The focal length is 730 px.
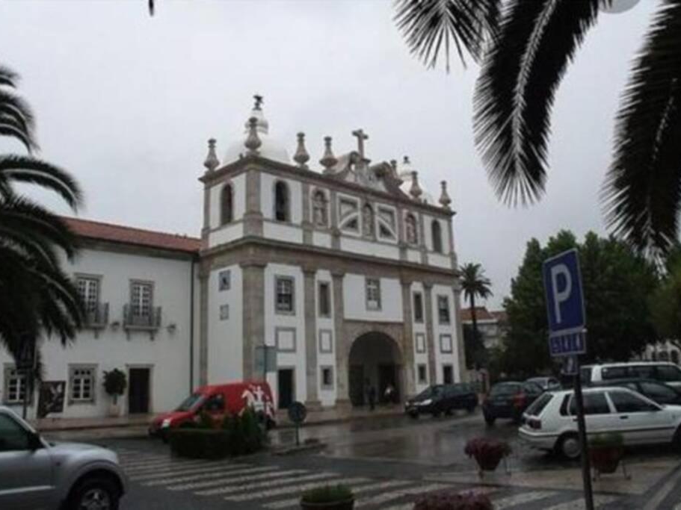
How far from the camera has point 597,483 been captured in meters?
12.1

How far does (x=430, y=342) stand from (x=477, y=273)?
30986mm

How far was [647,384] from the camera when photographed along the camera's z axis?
1905 centimetres

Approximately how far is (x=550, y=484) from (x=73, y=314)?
10.5 metres

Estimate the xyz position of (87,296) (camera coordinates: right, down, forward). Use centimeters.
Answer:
(-1212, 197, 3517)

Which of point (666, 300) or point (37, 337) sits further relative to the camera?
point (666, 300)

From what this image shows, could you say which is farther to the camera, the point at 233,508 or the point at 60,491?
the point at 233,508

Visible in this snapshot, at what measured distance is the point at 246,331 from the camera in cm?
3636

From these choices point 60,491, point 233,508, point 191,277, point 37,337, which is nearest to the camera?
point 60,491

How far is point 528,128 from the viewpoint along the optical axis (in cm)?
613

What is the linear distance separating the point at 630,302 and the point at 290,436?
30.9 m

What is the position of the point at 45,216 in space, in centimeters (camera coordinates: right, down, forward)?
(-595, -77, 1477)

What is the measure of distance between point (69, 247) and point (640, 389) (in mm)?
14336

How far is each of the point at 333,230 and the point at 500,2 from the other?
35794 mm

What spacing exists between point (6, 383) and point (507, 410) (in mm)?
21243

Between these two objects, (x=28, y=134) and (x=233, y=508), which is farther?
(x=28, y=134)

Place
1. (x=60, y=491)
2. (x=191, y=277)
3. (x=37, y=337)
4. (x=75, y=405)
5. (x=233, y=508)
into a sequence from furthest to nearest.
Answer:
(x=191, y=277) > (x=75, y=405) > (x=37, y=337) > (x=233, y=508) > (x=60, y=491)

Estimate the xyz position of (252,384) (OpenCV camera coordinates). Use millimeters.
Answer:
(-3362, 4931, 27934)

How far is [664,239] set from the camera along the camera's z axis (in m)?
5.60

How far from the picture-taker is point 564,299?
6118 millimetres

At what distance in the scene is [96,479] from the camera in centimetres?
936

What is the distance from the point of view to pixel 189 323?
129ft

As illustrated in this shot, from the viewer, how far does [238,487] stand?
13499mm
